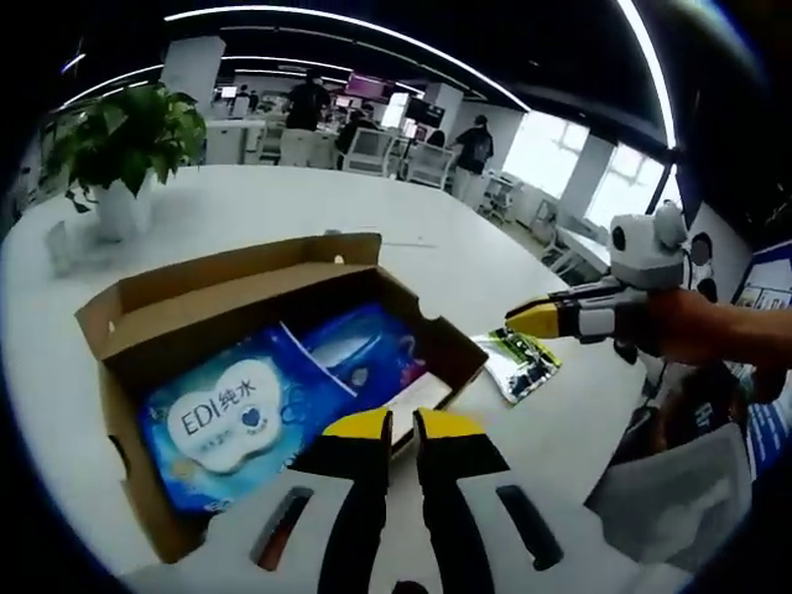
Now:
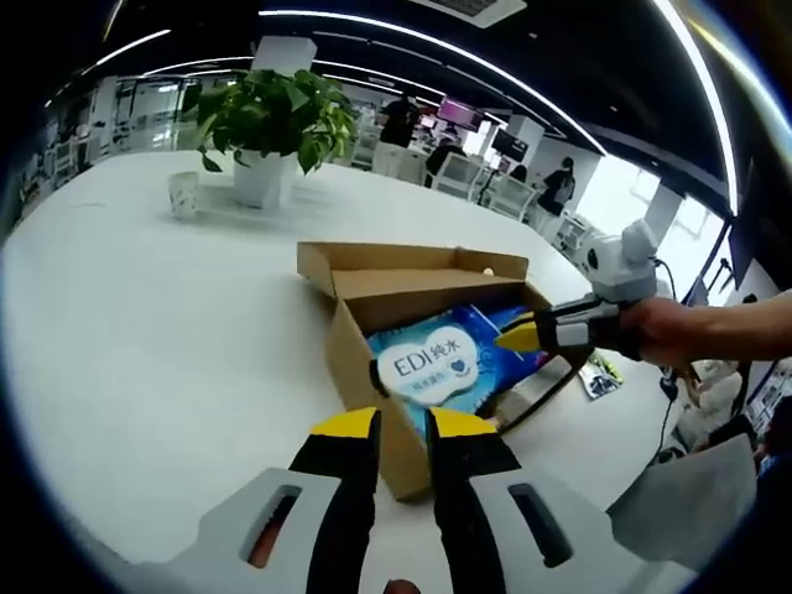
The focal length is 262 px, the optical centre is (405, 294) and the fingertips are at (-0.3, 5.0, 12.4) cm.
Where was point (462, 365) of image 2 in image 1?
[256, 417]
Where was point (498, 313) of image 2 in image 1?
[331, 323]
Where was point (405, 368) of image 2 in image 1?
[192, 424]
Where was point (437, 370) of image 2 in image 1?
[225, 426]
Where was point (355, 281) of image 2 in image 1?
[139, 323]
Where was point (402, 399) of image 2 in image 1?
[191, 464]
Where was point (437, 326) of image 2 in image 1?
[232, 361]
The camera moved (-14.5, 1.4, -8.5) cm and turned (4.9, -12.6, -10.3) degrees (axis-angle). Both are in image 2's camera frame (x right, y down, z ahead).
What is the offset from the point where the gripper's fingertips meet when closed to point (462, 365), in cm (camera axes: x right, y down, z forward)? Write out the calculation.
Same point in image 1: (256, 417)
Lens distortion: too large to triangulate
Depth by eye ≈ 25.3 cm
Right of the camera ≈ 5.7 cm
Down from the camera ≈ 7.1 cm
Offset = (right, down, depth) − fingertips = (5.7, 7.1, 25.3) − (-0.3, 5.0, 12.4) = (6.0, 2.1, 12.9) cm
If I closed now, would that point be between the fingertips? no
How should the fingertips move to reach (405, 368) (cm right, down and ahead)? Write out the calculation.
Same point in image 1: (192, 424)
Lens distortion: too large to triangulate
Depth by eye ≈ 24.0 cm
Right of the camera ≈ -0.1 cm
Down from the camera ≈ 6.9 cm
Offset = (right, down, depth) − fingertips = (-0.1, 6.9, 24.0) − (-0.3, 5.0, 12.4) = (0.2, 1.9, 11.6) cm
If I closed now, would that point be between the fingertips? no
